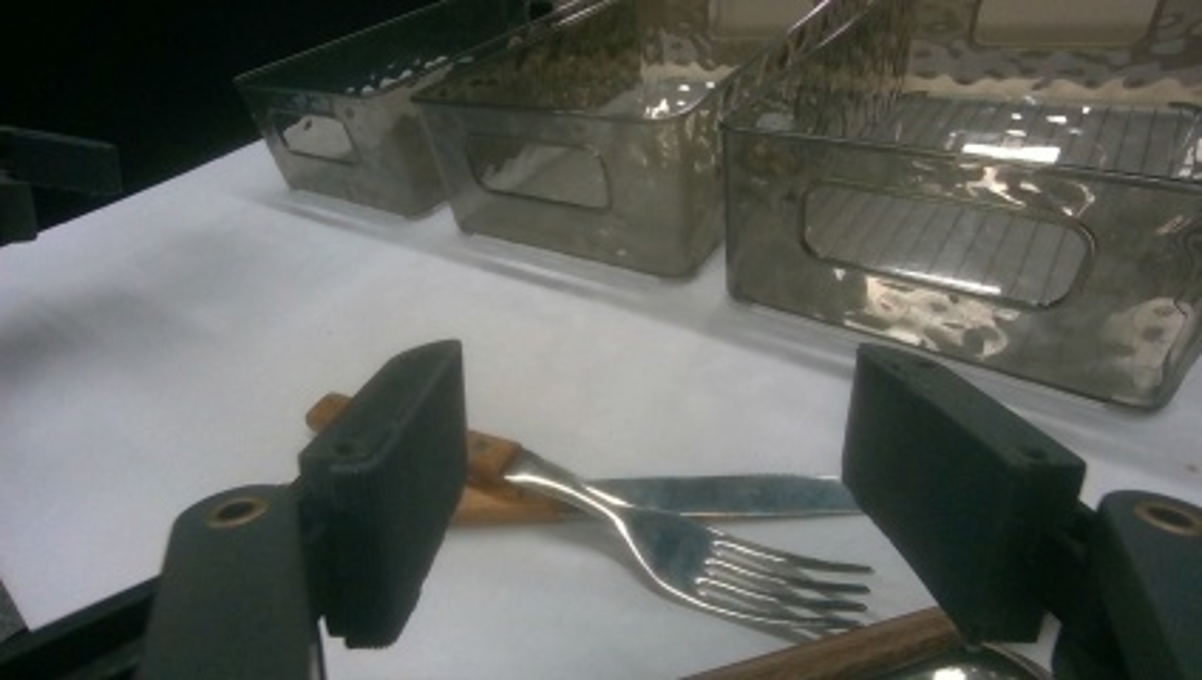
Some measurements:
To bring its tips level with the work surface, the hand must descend 86 millimetres.
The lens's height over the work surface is 163 millimetres.
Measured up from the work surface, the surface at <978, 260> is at 44 millimetres.
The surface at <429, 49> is 47 millimetres above the work surface.
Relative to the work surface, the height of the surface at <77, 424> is 0 millimetres.
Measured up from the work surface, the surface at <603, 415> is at 0 millimetres.
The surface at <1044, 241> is 56 millimetres above the work surface.
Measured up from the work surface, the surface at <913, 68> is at 19 millimetres.
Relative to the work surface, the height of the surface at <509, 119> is 72 millimetres.
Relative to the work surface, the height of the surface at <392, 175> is 28 millimetres.
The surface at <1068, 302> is 37 millimetres above the work surface.
